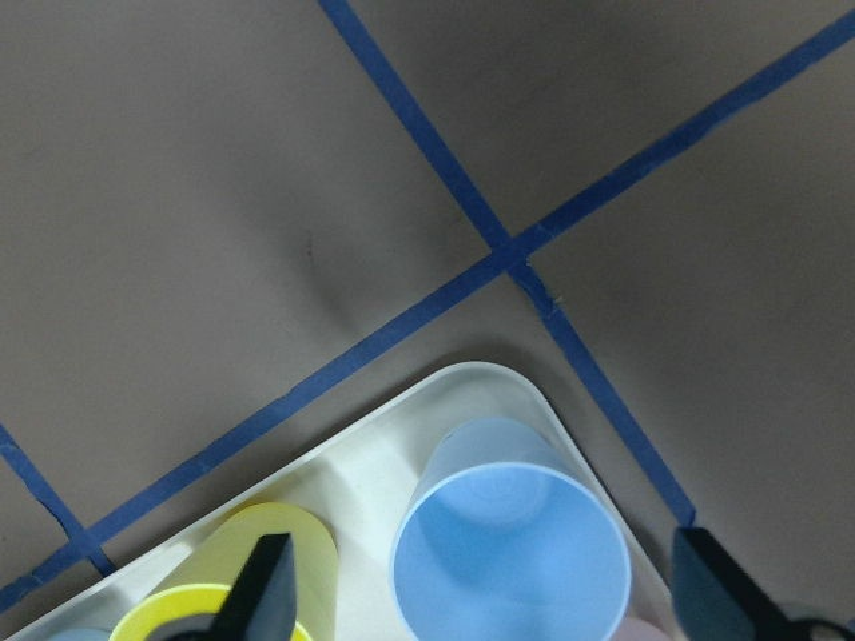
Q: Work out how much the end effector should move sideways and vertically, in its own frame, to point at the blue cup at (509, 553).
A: Move the gripper 2.0 centimetres right and 5.0 centimetres down.
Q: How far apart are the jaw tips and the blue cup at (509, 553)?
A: Something like 10.8 centimetres.
